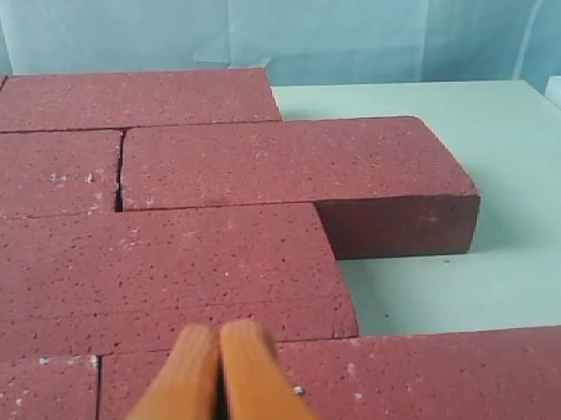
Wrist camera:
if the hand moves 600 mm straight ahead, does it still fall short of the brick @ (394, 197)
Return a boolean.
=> false
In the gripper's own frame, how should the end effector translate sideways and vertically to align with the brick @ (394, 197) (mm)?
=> right 112, then down 66
